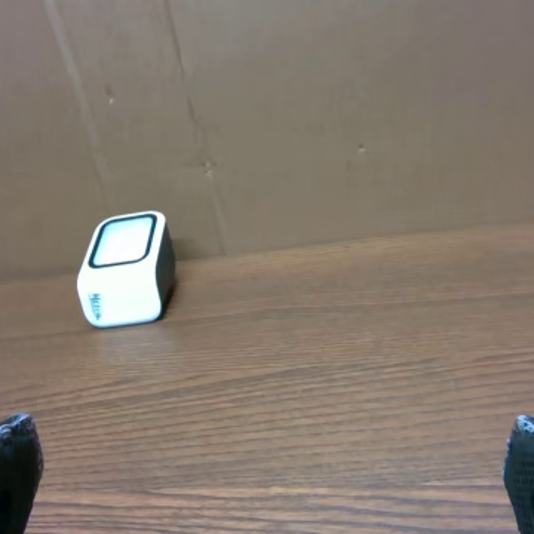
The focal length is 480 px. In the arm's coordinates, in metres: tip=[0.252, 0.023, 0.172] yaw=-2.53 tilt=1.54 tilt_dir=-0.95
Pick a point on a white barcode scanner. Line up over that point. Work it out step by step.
White barcode scanner: at (128, 272)
Spot straight below the gripper: below the picture
Error right in the picture ≈ -0.180 m
Error up in the picture ≈ 0.385 m
Picture right, in the arm's axes = (cos(yaw), sin(yaw)) = (cos(-2.53), sin(-2.53)) = (-0.819, -0.574)
Picture up, in the arm's axes = (-sin(yaw), cos(yaw)) = (0.574, -0.819)
Move = error right × picture right + error up × picture up = -0.180 × (-0.819, -0.574) + 0.385 × (0.574, -0.819) = (0.368, -0.212) m
New position = tip + move = (0.252, 0.023) + (0.368, -0.212) = (0.620, -0.189) m
Distance to move = √(0.368² + (-0.212)²) = 0.425 m
Lined up before the move (within 0.02 m)? 0.425 ≥ 0.02, so no
